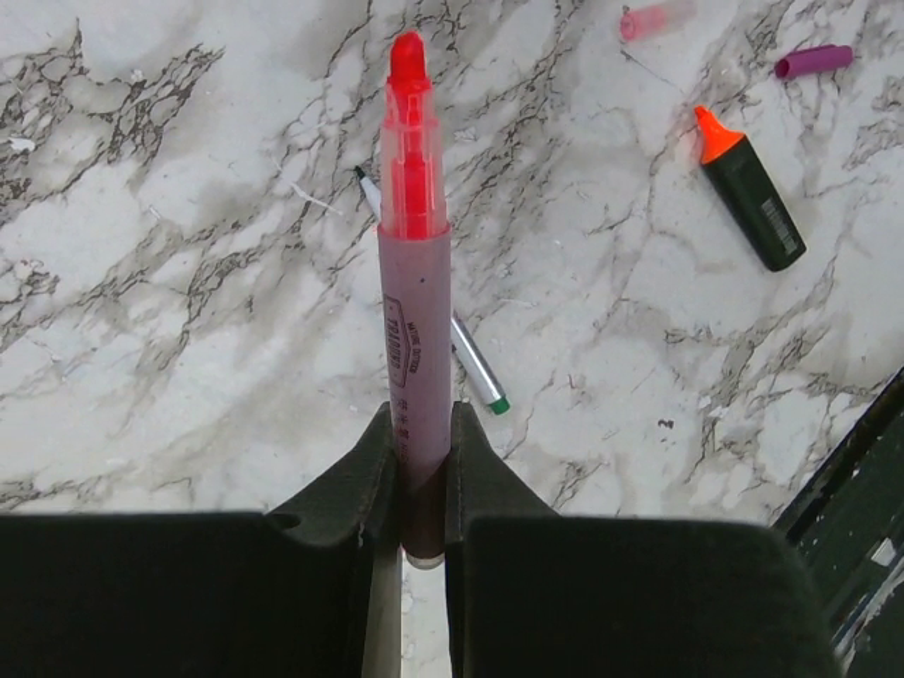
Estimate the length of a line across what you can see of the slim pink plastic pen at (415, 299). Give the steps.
Real size: about 1.0 cm
Edge pixels: (384, 299), (450, 299)
Size in pixels = 450 - 384 = 66 px
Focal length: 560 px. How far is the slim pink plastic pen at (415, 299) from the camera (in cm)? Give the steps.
Depth = focal length * real size / size in pixels = 560 * 1.0 / 66 = 8.5 cm
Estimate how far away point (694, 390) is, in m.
0.301
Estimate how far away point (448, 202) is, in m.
0.270
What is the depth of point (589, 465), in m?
0.289
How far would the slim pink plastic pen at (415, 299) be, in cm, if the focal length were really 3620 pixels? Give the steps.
Depth = focal length * real size / size in pixels = 3620 * 1.0 / 66 = 54.8 cm
